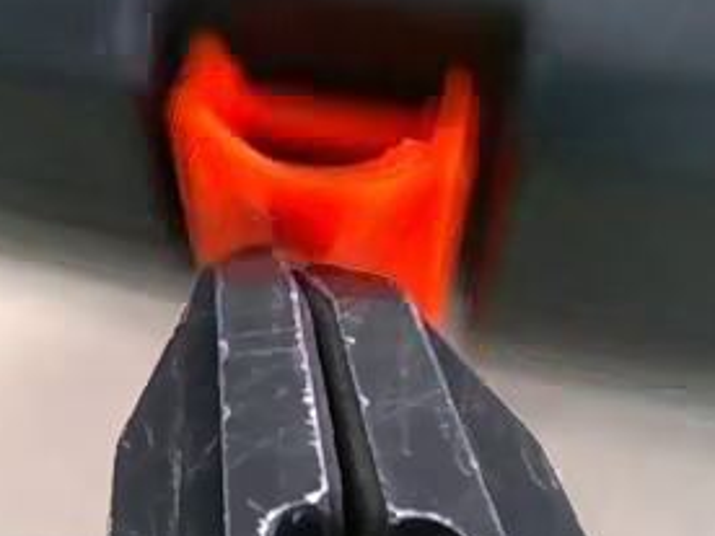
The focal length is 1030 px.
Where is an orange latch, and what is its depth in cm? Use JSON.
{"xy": [338, 182], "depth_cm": 8.9}
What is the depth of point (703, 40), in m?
0.090
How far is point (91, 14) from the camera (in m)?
0.102
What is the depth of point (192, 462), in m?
0.065
